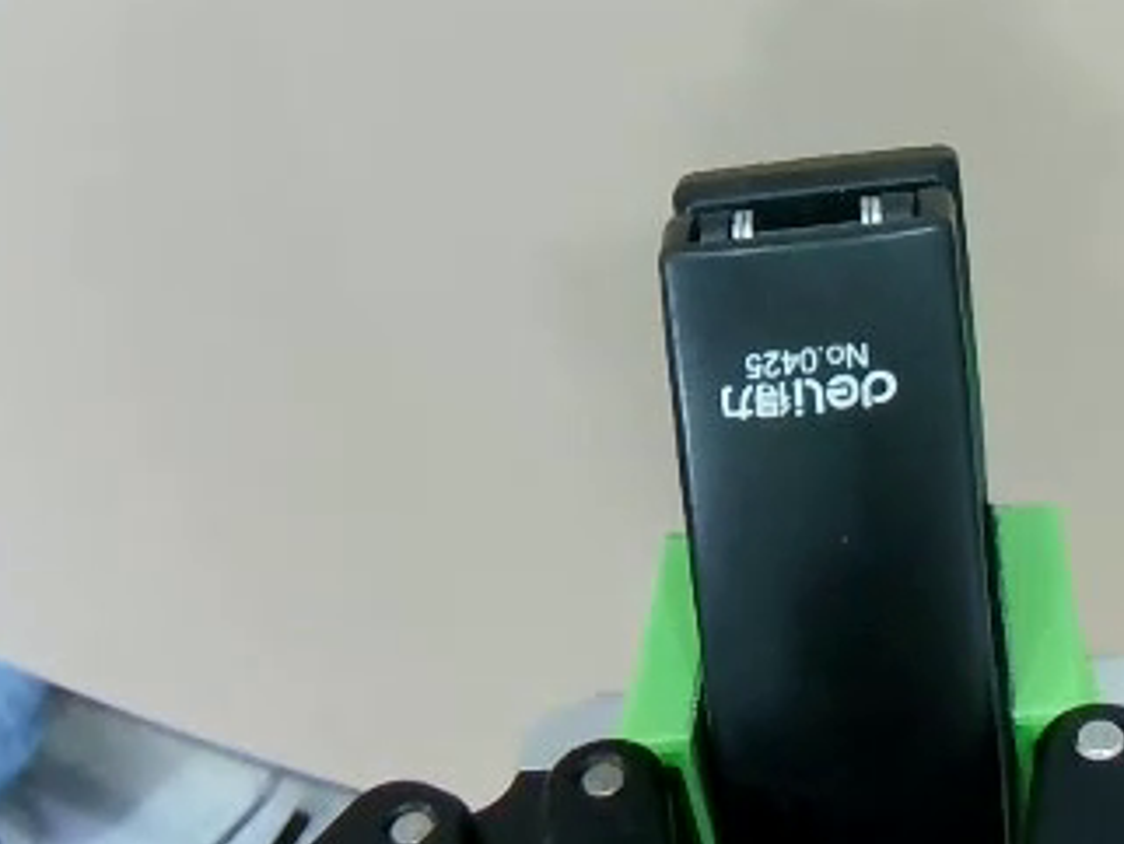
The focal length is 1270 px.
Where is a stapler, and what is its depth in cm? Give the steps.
Position in the image: (831, 621)
Edge pixels: (695, 611), (996, 590)
Size in pixels = √((996 - 695)² + (611 - 590)²) = 302 px
Physical size ≈ 2.7 cm
Distance = focal length · physical size / size in pixels = 1270 · 2.7 / 302 = 11.4 cm
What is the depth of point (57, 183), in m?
0.370
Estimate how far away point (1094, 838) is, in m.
0.089
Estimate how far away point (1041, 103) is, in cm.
32.8
